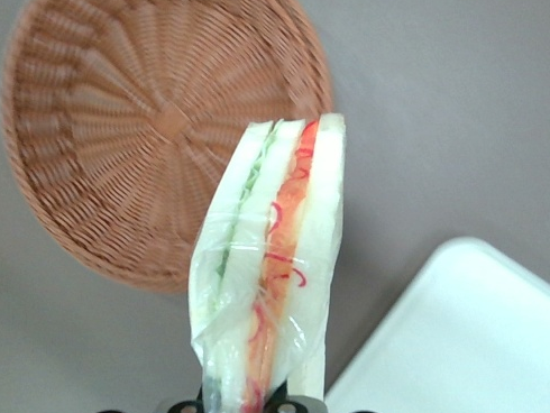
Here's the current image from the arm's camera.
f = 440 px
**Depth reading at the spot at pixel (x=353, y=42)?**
385 mm

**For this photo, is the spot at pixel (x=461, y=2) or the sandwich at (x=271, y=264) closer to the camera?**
the sandwich at (x=271, y=264)

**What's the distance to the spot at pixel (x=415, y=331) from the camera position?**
401 mm

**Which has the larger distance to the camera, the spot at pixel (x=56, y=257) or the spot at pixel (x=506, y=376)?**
the spot at pixel (x=56, y=257)

